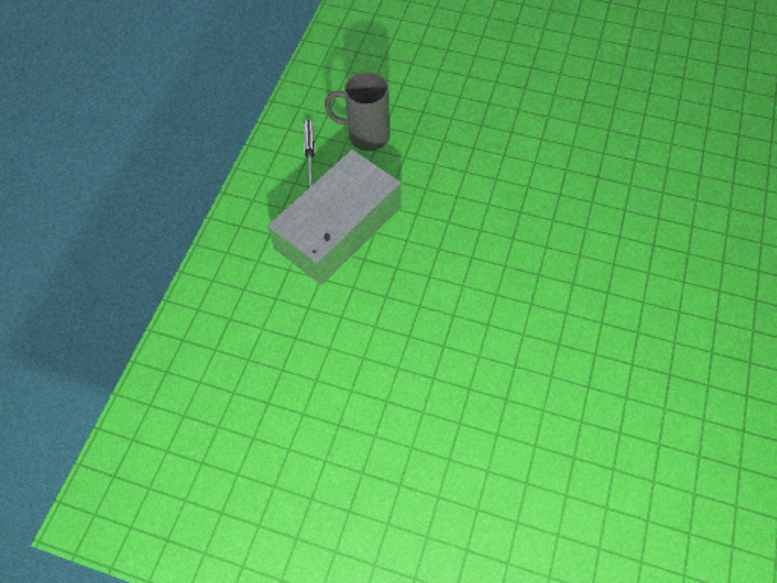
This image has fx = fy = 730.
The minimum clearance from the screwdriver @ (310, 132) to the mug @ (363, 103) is 37 millimeters.
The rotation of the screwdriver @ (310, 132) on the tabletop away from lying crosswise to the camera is 85°.
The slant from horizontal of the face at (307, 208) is 0°.
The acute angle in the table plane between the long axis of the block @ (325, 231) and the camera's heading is 43°.
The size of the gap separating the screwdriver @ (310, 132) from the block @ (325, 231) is 21 millimeters.
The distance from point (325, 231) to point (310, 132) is 238 millimeters.
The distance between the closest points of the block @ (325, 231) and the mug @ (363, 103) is 53 millimeters.
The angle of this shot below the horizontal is 61°.
